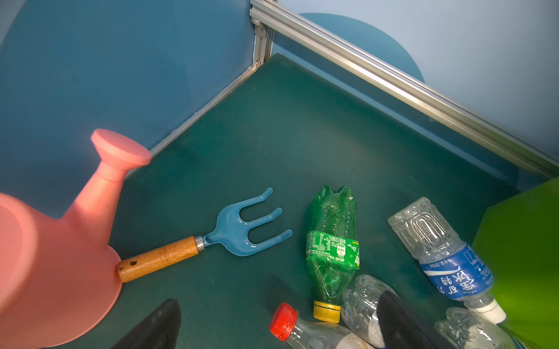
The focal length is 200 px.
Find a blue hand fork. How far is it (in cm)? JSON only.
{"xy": [230, 234], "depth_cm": 25.4}
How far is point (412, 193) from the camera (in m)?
0.359
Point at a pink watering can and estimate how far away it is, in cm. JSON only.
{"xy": [61, 285], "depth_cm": 14.1}
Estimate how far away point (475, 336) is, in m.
0.217
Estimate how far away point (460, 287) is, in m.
0.244
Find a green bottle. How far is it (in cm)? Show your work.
Location: (332, 245)
Opposite edges: (306, 254), (358, 254)
Apparent size = 358 - 306 = 52 px
Real size ~ 6.7 cm
Depth = focal length * real size / apparent size = 200 * 6.7 / 52 = 25.8 cm
